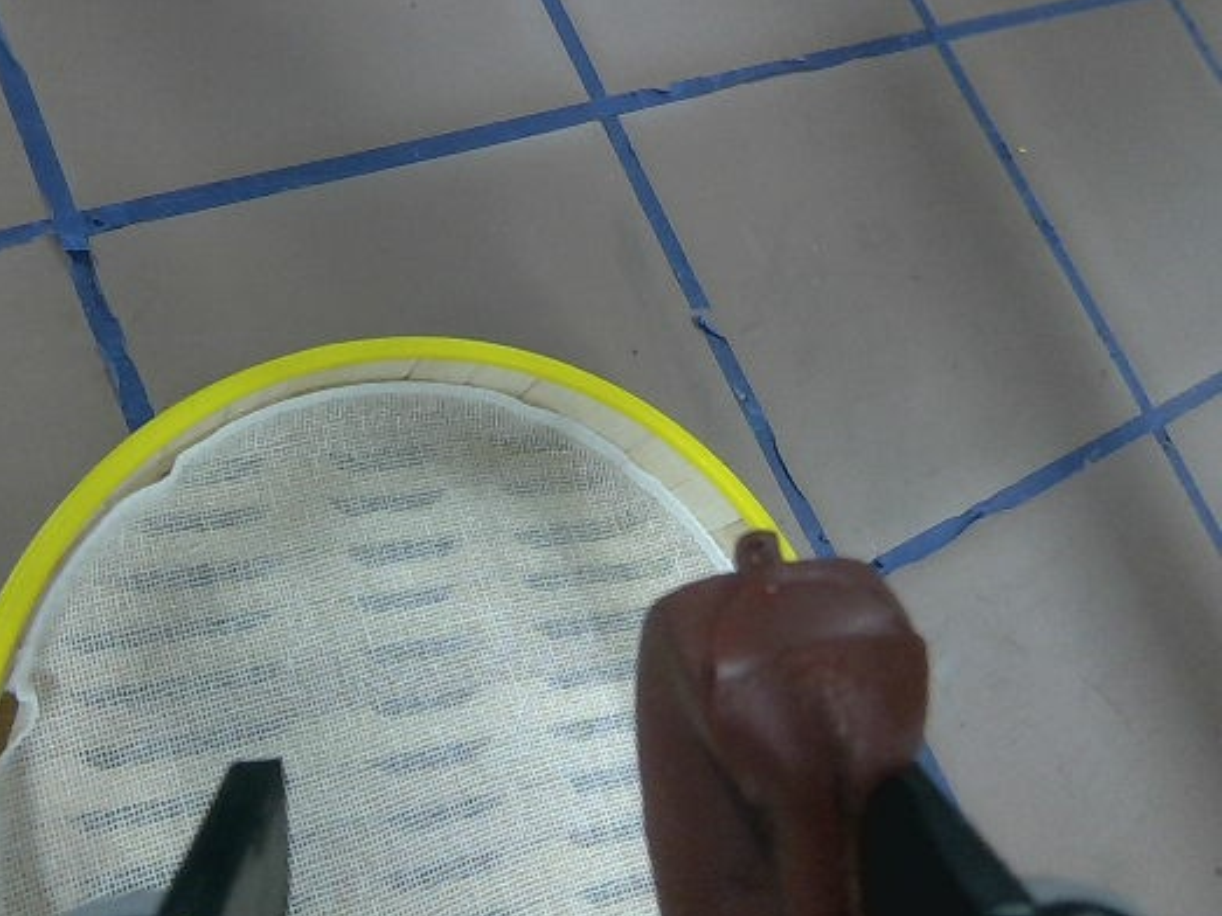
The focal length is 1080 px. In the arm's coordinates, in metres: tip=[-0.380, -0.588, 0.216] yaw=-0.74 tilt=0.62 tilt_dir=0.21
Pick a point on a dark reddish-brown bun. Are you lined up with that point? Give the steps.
Dark reddish-brown bun: pixel (779, 734)
Where the gripper would land if it went straight down: (343, 820)
Error right in the image ≈ 0.019 m
Error up in the image ≈ 0.007 m
Image right, in the arm's axes = (cos(yaw), sin(yaw)) = (cos(-0.74), sin(-0.74)) = (0.738, -0.674)
Image up, in the arm's axes = (-sin(yaw), cos(yaw)) = (0.674, 0.738)
Move = error right × image right + error up × image up = 0.019 × (0.738, -0.674) + 0.007 × (0.674, 0.738) = (0.019, -0.008) m
Target = tip + move = (-0.380, -0.588) + (0.019, -0.008) = (-0.361, -0.596) m
Distance to move = √(0.019² + (-0.008)²) = 0.021 m
Lined up (within 0.02 m)? 0.021 ≥ 0.02, so no
